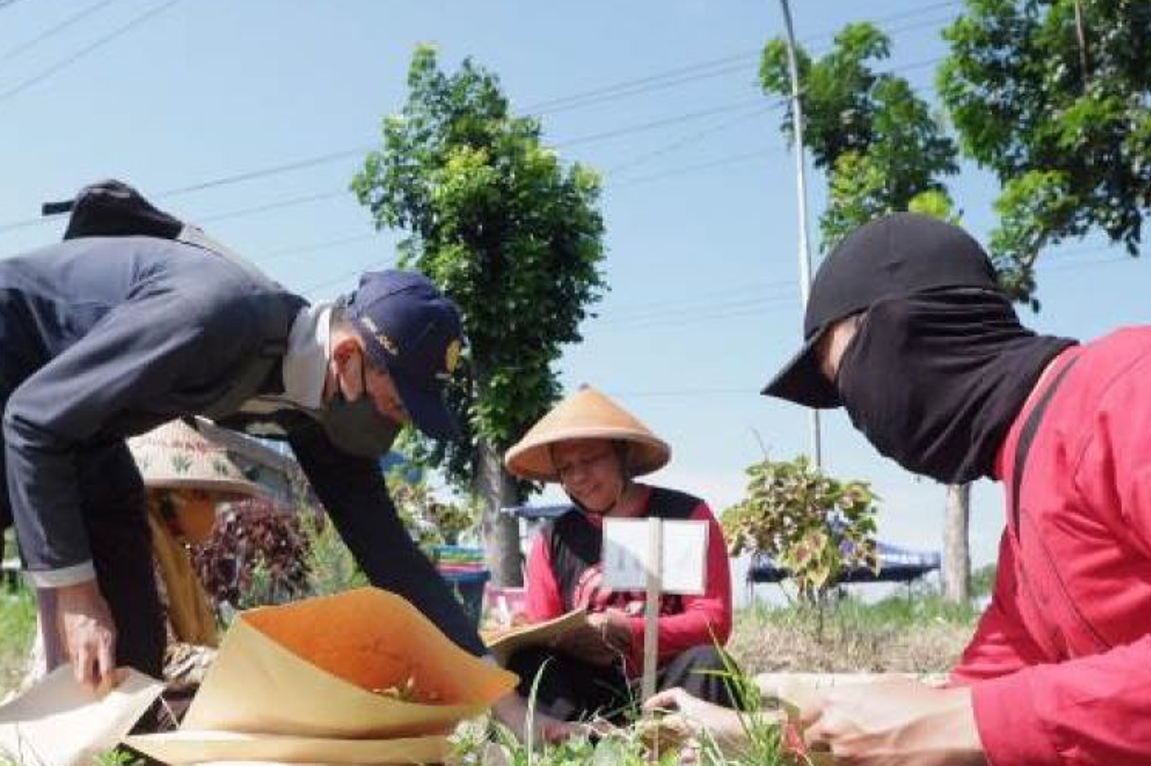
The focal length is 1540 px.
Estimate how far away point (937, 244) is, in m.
1.70
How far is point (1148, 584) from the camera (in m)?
1.53
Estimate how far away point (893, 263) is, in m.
1.71
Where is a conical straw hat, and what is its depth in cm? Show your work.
Pixel: (584, 428)
Edge pixels: (509, 448), (666, 442)
Apparent span = sqrt((666 - 509)^2 + (448 - 442)^2) = 157 px
Physical span ≈ 35.8 cm
Depth = focal length * physical span / apparent span = 1540 * 35.8 / 157 = 351.2 cm
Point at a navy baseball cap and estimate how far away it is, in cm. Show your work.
Pixel: (873, 281)
Edge pixels: (760, 393), (954, 226)
Apparent span = sqrt((954 - 760)^2 + (393 - 226)^2) = 256 px
Physical span ≈ 28.7 cm
Depth = focal length * physical span / apparent span = 1540 * 28.7 / 256 = 172.6 cm
